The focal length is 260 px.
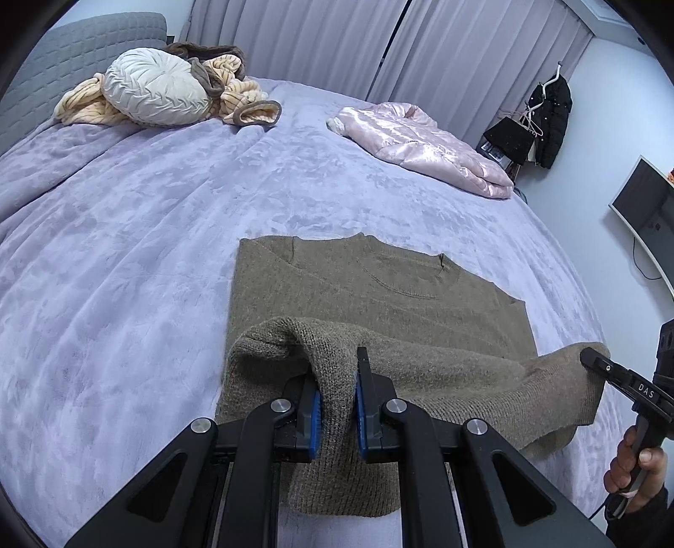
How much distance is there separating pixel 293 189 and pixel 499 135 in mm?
1824

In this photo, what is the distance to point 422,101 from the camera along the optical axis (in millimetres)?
1417

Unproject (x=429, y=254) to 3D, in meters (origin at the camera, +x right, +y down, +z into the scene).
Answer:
(0.147, -0.032, 0.398)

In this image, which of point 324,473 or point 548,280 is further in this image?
point 548,280

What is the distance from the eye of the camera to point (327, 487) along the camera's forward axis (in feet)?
0.25

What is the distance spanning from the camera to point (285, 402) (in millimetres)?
75

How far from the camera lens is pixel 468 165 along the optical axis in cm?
66.3

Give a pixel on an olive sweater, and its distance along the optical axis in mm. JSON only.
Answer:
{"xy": [380, 291], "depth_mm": 314}

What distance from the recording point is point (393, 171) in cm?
59.9

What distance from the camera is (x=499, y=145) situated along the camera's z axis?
1417mm

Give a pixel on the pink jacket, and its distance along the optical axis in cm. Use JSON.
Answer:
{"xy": [426, 147], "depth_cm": 63.3}

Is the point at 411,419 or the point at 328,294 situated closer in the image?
the point at 411,419

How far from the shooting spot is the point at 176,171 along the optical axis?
37.7 centimetres

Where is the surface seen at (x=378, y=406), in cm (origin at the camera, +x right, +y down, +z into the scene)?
(1.3, 4.3, 7.6)

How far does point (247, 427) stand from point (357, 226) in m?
0.35

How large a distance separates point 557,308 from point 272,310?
584 millimetres

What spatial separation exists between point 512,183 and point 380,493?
97.3 cm

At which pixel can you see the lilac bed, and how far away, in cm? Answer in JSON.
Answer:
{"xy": [147, 261], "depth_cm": 23.7}

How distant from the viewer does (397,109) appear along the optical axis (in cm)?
98.4

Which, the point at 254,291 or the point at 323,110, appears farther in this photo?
the point at 323,110
